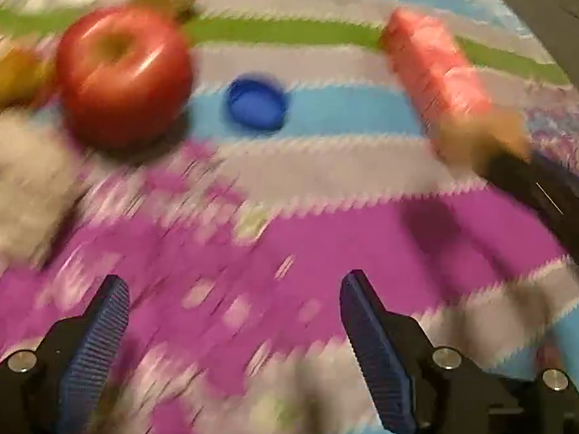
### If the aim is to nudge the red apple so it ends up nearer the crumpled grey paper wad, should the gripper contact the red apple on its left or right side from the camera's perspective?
right

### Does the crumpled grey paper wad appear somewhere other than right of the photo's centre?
yes

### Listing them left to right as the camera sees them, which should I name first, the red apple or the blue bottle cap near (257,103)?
the red apple

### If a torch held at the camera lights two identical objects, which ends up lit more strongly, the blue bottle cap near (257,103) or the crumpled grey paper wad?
the crumpled grey paper wad

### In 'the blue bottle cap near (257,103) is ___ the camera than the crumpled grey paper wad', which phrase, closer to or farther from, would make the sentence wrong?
closer to

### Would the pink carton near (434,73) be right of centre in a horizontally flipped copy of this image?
no

